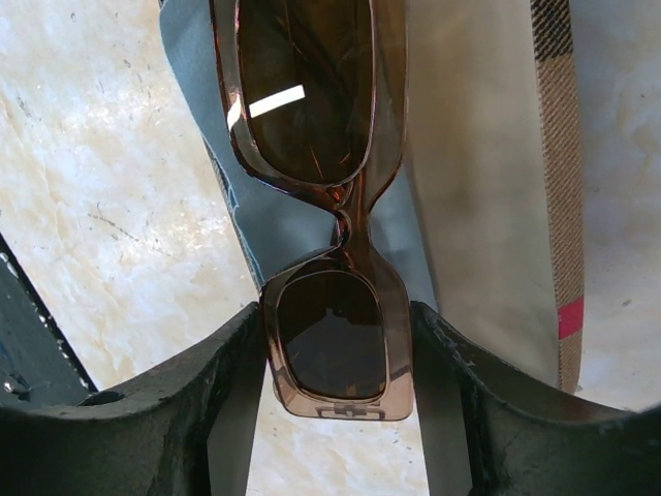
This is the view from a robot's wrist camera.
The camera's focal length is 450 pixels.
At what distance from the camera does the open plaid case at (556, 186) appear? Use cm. 9.9 cm
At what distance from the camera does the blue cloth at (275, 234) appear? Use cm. 13.2 cm
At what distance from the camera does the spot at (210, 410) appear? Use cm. 8.1 cm
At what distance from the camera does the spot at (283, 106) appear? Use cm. 11.4 cm
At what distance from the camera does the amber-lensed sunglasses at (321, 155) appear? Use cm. 11.6 cm
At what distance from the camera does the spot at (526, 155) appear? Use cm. 13.1 cm
